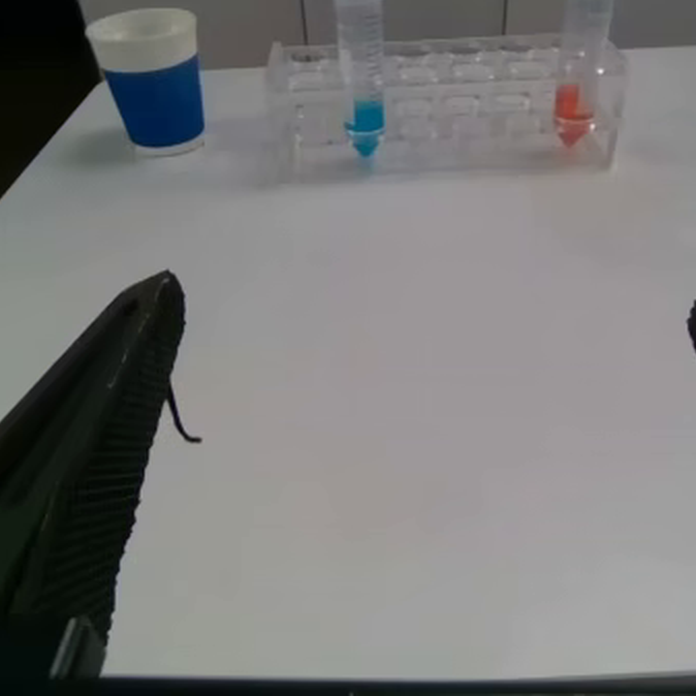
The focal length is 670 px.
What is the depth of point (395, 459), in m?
0.282
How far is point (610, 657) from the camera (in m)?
0.216
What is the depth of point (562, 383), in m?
0.312
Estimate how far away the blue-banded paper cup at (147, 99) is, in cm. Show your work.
Actual size: about 10.3 cm
Edges: (140, 11), (152, 153)
Size in pixels = sqrt((152 - 140)^2 + (153 - 11)^2) = 143 px
Distance from the camera = focal length * actual size / size in pixels = 670 * 10.3 / 143 = 48.3 cm
